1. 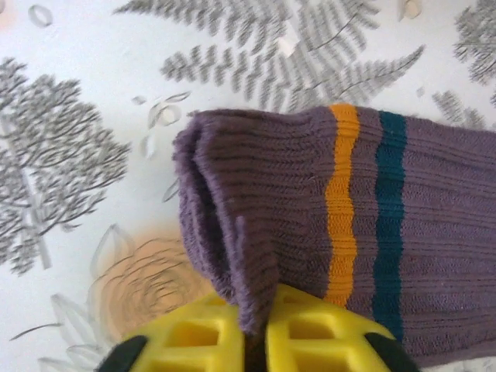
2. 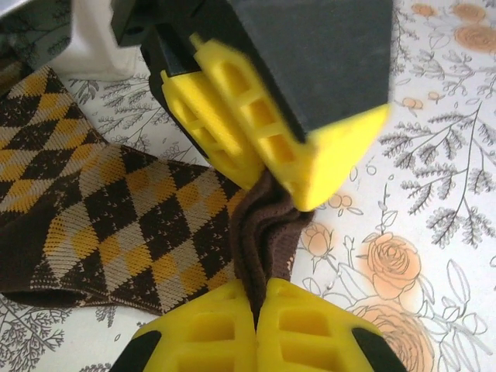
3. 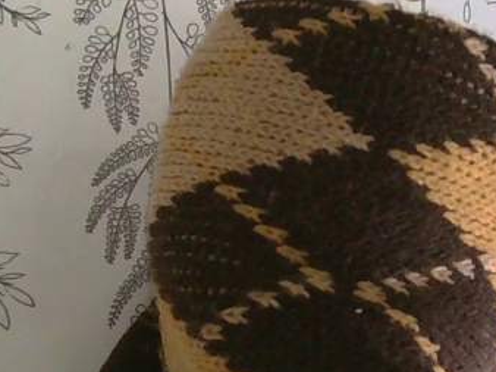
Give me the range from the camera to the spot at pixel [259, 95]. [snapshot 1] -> The picture puts the spot at pixel [259, 95] at a depth of 102 millimetres.
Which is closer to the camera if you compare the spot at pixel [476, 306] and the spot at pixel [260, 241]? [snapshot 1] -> Of the spot at pixel [476, 306] and the spot at pixel [260, 241], the one in front from the camera's view is the spot at pixel [260, 241].
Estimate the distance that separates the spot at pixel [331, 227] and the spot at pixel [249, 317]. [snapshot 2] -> As the crow flies, the spot at pixel [331, 227] to the spot at pixel [249, 317] is 104 millimetres.
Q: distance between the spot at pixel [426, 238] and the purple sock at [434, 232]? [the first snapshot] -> The spot at pixel [426, 238] and the purple sock at [434, 232] sit about 4 millimetres from each other.
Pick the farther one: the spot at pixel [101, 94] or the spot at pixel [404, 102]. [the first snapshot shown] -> From the camera's viewpoint, the farther of the spot at pixel [101, 94] and the spot at pixel [404, 102] is the spot at pixel [404, 102].
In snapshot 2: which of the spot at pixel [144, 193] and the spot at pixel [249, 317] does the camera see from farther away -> Of the spot at pixel [144, 193] and the spot at pixel [249, 317], the one sitting further away is the spot at pixel [144, 193].
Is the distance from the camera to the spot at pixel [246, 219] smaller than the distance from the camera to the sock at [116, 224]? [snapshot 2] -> Yes
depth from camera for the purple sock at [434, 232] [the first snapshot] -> From where the picture was taken, the purple sock at [434, 232] is about 107 millimetres away.
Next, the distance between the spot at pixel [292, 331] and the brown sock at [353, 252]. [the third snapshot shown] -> The Euclidean distance from the spot at pixel [292, 331] to the brown sock at [353, 252] measures 11 millimetres.
